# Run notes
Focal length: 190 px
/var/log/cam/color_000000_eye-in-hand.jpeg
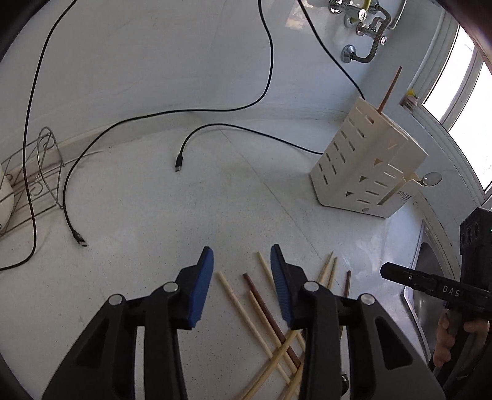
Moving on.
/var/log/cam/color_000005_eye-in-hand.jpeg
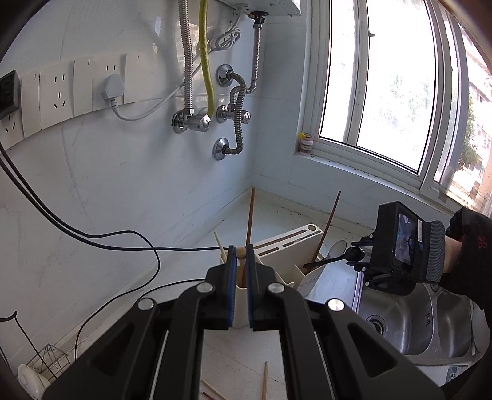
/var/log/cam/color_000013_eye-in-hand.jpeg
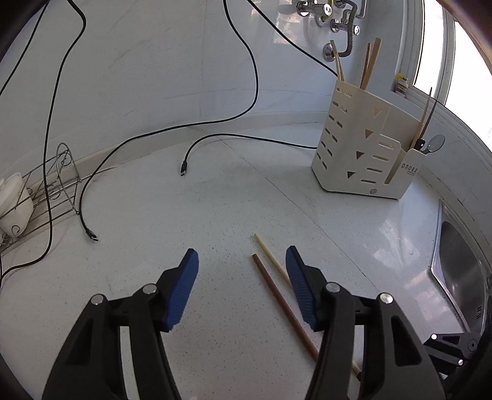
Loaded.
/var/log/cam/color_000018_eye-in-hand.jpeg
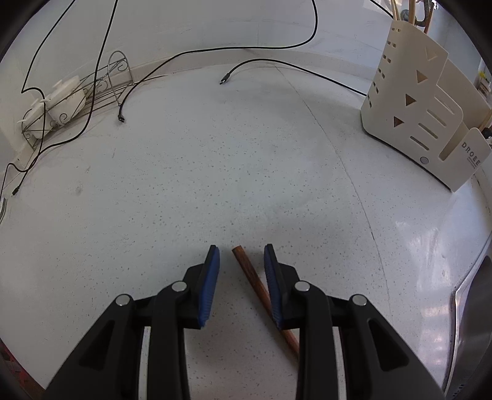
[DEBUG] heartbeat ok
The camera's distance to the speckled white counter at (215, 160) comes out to 171 millimeters.
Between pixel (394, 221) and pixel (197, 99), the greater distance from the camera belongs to pixel (197, 99).
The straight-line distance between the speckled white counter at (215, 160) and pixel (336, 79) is 326 millimeters.
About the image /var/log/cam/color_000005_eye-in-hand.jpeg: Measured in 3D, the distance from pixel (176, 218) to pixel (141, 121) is 252 millimeters.
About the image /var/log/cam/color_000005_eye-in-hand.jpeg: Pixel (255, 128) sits 639 millimeters from the camera.
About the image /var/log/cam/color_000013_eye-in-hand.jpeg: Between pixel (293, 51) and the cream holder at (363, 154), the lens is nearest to the cream holder at (363, 154).
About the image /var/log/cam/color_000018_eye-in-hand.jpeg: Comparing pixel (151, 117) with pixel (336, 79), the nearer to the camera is pixel (151, 117).
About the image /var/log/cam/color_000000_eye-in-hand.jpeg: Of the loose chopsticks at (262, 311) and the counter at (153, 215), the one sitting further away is the counter.
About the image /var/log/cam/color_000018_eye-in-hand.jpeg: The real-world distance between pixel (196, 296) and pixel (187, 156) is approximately 139 millimeters.
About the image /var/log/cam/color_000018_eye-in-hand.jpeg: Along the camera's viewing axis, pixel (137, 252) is 128 millimeters out.
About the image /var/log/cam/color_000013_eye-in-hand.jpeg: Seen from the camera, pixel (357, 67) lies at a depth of 463 millimeters.
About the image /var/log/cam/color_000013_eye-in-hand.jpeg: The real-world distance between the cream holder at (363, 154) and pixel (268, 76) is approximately 281 millimeters.
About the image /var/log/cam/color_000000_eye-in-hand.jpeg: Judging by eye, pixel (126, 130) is 248 millimeters from the camera.
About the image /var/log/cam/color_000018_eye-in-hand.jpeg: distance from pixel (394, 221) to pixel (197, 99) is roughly 282 millimeters
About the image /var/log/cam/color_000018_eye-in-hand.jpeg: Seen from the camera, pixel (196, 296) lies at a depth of 71 millimeters.
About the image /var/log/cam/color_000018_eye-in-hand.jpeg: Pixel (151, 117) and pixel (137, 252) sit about 183 millimeters from each other.
